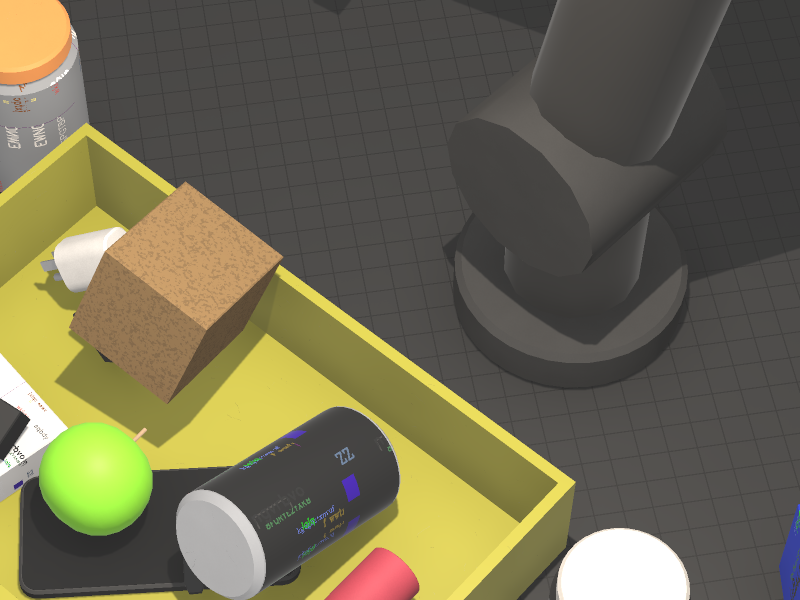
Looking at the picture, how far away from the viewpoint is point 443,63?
63.55 inches

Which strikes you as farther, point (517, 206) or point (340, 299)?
point (340, 299)

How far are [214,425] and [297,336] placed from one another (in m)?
0.072

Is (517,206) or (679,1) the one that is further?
(517,206)

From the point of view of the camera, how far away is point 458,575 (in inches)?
55.04

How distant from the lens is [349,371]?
1.443m

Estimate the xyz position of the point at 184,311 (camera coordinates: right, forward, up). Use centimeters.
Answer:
(-11.8, 134.4, -0.6)

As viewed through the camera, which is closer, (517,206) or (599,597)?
(599,597)

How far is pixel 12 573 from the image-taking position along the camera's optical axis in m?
1.394

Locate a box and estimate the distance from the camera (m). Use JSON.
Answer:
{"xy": [175, 291], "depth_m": 1.350}

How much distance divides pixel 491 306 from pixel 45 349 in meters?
0.271

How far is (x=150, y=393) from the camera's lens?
146.3 cm

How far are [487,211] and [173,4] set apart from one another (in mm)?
349

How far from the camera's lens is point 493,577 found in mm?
1330

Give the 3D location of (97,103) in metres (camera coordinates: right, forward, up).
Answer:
(-0.197, 1.590, 0.128)

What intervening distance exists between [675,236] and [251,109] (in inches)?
11.56

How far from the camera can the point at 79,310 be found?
138.6 centimetres

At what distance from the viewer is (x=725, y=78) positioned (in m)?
1.611
